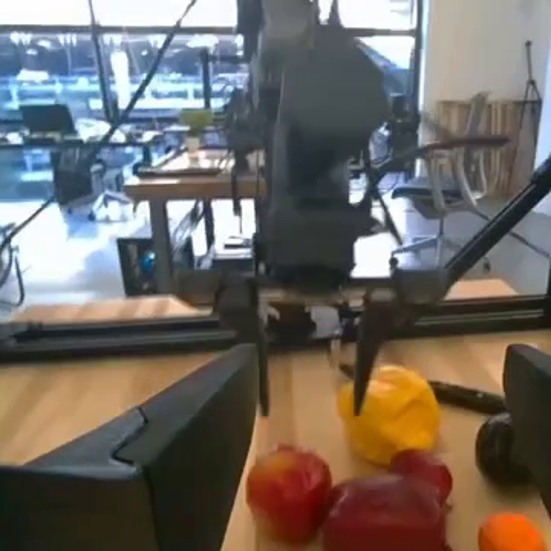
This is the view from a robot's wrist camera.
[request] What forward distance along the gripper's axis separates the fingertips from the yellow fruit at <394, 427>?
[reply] 9.3 inches.
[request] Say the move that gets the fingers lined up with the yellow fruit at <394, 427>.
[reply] 1.1 inches right, 7.5 inches down.
